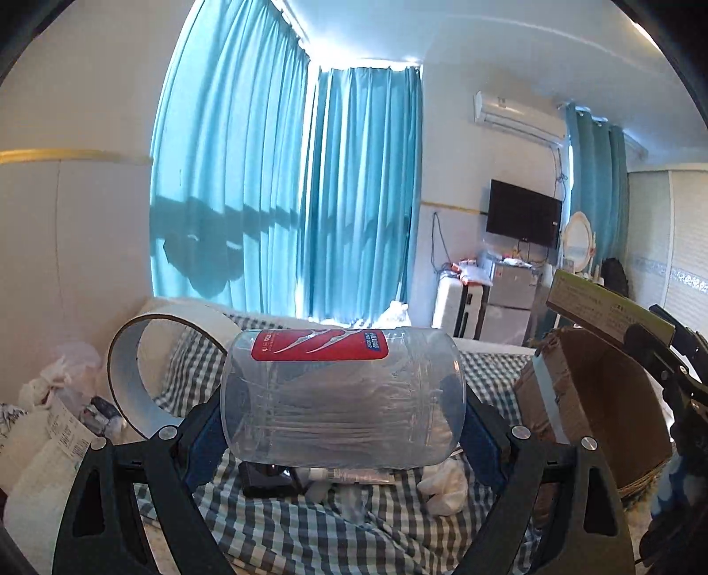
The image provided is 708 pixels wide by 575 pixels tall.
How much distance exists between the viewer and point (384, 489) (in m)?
0.295

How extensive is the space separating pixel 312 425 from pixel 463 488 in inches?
11.62

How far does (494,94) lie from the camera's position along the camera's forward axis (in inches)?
59.82

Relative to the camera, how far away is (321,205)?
219.0 cm

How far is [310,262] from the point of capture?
7.629 feet

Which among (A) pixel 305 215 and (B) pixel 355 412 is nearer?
(B) pixel 355 412

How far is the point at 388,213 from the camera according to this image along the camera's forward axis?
7.002 ft

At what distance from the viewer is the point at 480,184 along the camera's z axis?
1.860m

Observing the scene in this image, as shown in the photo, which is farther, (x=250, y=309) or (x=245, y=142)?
(x=250, y=309)

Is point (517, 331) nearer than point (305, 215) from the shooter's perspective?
Yes

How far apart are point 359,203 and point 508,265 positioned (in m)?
1.268

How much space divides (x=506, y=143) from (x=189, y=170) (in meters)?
2.296

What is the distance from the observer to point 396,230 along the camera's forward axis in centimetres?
215.9

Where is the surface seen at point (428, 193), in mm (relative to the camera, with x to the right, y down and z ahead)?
(682, -882, 1977)

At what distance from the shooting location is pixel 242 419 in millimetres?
84

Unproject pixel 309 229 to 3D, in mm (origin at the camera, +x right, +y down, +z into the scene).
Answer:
(-275, -620, 2227)

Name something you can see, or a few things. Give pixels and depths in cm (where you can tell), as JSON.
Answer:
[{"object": "clear plastic jar", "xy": [341, 412]}, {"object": "checked cloth", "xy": [310, 531], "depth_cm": 19.9}, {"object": "tube", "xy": [350, 476], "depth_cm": 30.3}, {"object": "tape roll", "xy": [133, 376], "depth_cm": 12.5}]

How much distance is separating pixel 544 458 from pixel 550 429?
33.4 cm
